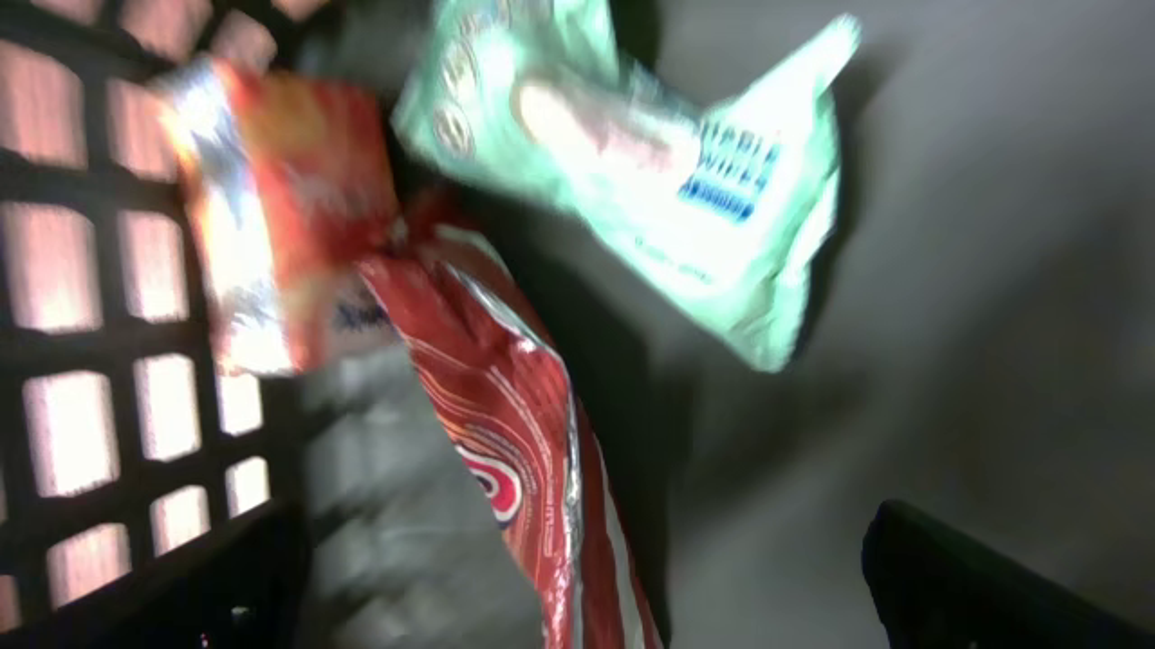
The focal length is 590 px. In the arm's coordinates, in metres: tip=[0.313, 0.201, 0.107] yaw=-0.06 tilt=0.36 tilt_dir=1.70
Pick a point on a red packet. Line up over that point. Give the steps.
Red packet: at (506, 433)
Going straight down, the gripper lands at: (595, 428)
Offset right in the image ≈ -0.024 m
Offset up in the image ≈ -0.001 m
Image right, in the arm's axes = (cos(yaw), sin(yaw)) = (cos(-0.06), sin(-0.06)) = (0.998, -0.060)
Image up, in the arm's axes = (-sin(yaw), cos(yaw)) = (0.060, 0.998)
Move = offset right · image right + offset up · image up = -0.024 · (0.998, -0.060) + (-0.001) · (0.060, 0.998) = (-0.024, 0.000) m
New position = tip + move = (0.313, 0.201) + (-0.024, 0.000) = (0.289, 0.201) m
Distance to move = √((-0.024)² + 0.000²) = 0.024 m
Already lined up (within 0.02 m)? 0.024 ≥ 0.02, so no
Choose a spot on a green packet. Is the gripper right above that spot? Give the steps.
Green packet: at (652, 163)
Going straight down, the gripper lands at: (595, 428)
Offset right in the image ≈ 0.013 m
Offset up in the image ≈ 0.068 m
Image right, in the arm's axes = (cos(yaw), sin(yaw)) = (cos(-0.06), sin(-0.06)) = (0.998, -0.060)
Image up, in the arm's axes = (-sin(yaw), cos(yaw)) = (0.060, 0.998)
Move = offset right · image right + offset up · image up = 0.013 · (0.998, -0.060) + 0.068 · (0.060, 0.998) = (0.017, 0.067) m
New position = tip + move = (0.313, 0.201) + (0.017, 0.067) = (0.330, 0.268) m
Distance to move = √(0.017² + 0.067²) = 0.069 m
Lined up (within 0.02 m)? 0.069 ≥ 0.02, so no
